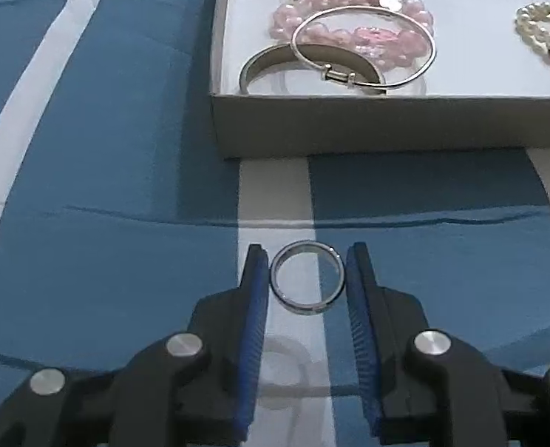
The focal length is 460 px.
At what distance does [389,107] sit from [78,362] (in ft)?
0.468

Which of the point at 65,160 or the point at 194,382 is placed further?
the point at 65,160

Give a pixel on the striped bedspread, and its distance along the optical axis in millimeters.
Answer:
[15,220], 169 millimeters

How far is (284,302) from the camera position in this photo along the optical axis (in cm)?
15.2

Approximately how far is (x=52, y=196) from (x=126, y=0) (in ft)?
0.516

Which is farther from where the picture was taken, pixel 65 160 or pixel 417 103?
pixel 65 160

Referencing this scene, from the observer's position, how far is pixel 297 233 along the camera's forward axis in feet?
0.546

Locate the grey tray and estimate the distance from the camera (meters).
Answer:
(458, 126), 0.170 meters

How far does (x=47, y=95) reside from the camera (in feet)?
0.687

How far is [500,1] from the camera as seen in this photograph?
0.258 m

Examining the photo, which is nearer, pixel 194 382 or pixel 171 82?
pixel 194 382

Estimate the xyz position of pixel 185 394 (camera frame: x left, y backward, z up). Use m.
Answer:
(0.015, -0.071, -0.029)

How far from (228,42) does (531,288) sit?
185mm

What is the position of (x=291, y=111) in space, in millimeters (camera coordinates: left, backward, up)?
(-6, -161, 40)

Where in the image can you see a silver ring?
[308,277]

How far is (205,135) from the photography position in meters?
0.193

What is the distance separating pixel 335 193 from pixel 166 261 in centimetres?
6.9

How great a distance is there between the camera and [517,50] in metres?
0.228

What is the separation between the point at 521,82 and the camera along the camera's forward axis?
21.1 cm

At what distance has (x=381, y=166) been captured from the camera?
18.2cm
